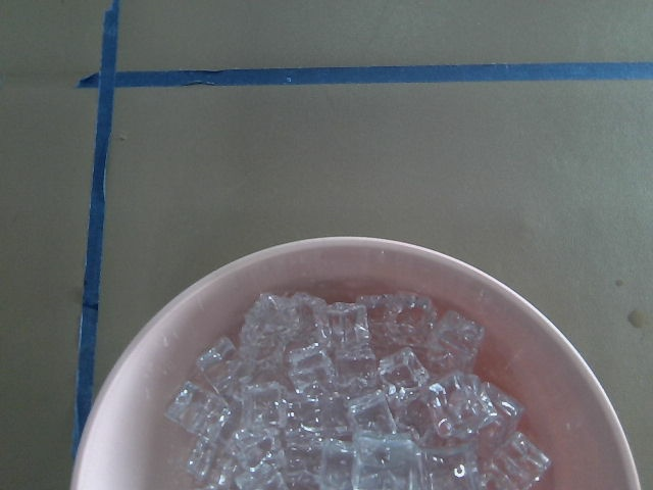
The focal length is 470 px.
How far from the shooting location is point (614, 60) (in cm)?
27.7

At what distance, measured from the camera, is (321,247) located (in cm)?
17.6

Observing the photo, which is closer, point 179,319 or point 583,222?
point 179,319

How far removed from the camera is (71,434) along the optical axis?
27.6 cm

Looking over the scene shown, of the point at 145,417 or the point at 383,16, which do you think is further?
the point at 383,16

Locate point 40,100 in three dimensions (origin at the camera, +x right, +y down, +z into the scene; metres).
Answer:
(-0.182, -0.091, 0.298)

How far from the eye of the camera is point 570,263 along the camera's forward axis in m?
0.267

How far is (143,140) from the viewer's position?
0.953 feet

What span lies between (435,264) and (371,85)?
145 mm

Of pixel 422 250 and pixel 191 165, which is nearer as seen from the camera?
pixel 422 250

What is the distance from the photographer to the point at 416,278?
204 mm

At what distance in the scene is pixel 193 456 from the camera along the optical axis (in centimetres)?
22.9

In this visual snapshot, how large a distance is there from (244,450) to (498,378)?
125 mm

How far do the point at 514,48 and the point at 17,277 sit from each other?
331 mm

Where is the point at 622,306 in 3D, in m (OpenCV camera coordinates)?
(0.165, 0.035, 0.263)

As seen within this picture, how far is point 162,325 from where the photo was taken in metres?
0.181

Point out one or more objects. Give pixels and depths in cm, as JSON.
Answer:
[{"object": "ice", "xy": [346, 407], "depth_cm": 22.3}]

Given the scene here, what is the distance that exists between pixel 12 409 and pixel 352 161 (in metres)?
0.251
